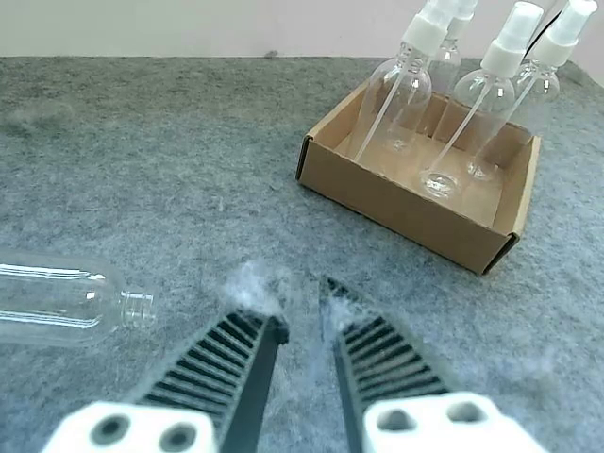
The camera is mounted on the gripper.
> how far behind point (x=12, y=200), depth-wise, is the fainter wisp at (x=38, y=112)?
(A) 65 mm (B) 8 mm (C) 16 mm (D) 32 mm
(A) 65 mm
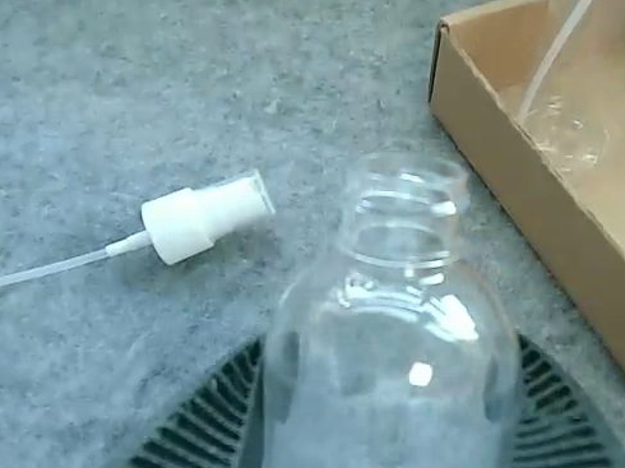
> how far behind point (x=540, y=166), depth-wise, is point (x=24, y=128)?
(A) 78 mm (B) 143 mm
(A) 78 mm
